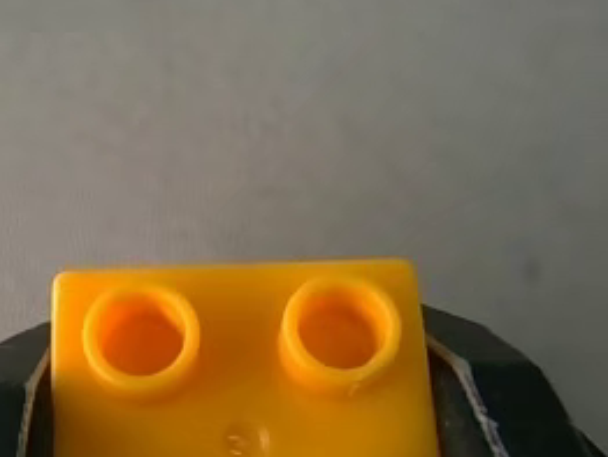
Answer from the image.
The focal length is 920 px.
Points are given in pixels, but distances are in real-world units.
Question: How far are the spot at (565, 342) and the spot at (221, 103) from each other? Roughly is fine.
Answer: It comes to 0.06 m.

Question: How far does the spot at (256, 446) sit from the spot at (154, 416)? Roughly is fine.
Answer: 0.01 m or so.

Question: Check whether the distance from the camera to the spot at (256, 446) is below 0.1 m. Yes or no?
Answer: yes

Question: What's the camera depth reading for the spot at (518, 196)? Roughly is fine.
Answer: Estimated at 0.13 m.

